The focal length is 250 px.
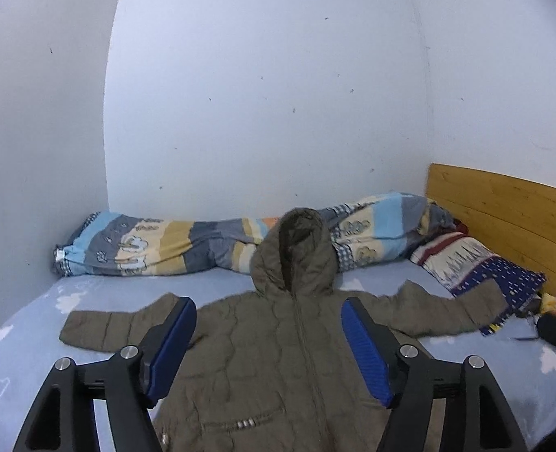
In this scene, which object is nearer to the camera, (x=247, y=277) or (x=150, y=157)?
(x=247, y=277)

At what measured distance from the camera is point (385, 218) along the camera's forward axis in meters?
0.917

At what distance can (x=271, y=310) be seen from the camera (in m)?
0.608

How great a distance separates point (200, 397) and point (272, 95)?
1.266m

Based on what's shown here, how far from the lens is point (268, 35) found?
3.484 ft

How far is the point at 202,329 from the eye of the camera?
508 millimetres

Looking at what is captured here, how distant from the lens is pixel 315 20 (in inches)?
41.40

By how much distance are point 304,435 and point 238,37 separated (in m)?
1.548

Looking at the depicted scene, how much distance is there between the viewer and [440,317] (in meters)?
0.520

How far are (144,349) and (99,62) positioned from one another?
161.7 centimetres

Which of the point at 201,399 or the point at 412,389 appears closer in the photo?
the point at 412,389

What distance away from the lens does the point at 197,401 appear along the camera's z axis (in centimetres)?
32.7

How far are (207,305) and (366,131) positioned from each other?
3.825ft

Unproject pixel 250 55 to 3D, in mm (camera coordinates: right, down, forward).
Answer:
(-137, -895, 1090)

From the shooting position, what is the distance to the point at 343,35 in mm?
1083

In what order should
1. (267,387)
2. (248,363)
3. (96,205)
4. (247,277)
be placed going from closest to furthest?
(267,387)
(248,363)
(247,277)
(96,205)

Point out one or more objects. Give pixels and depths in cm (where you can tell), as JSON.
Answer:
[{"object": "olive-brown quilted hooded jacket", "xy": [271, 353], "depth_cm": 45.0}, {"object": "rolled striped quilt", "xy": [190, 246], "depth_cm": 85.2}, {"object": "wooden headboard", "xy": [515, 214]}, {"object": "light blue bed", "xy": [27, 329]}, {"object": "patterned pillow", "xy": [483, 267], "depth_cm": 64.0}]

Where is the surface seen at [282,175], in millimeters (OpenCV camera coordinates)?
(24, -262, 1277)
